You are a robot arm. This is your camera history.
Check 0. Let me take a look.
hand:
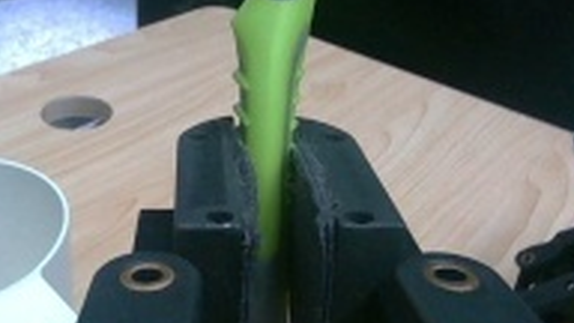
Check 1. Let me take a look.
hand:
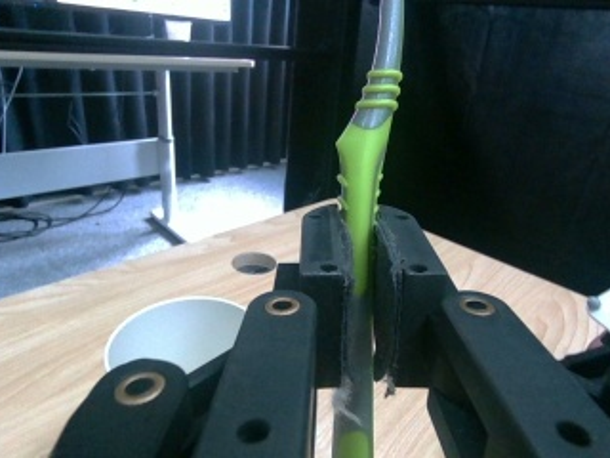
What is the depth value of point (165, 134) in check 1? Somewhere near 65.0 inches.
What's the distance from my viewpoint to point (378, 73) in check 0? Maybe 22.1 inches.
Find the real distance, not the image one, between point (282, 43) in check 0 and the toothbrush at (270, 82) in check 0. Roughly 0.2 inches in a straight line.
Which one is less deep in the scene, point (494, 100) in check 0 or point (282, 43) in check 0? Going with point (282, 43) in check 0.
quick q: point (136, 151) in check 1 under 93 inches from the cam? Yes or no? yes
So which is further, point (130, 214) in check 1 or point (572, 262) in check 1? Looks like point (130, 214) in check 1.
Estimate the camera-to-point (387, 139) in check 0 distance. Around 18.4 inches.
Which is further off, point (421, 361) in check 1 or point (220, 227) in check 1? Looks like point (220, 227) in check 1.
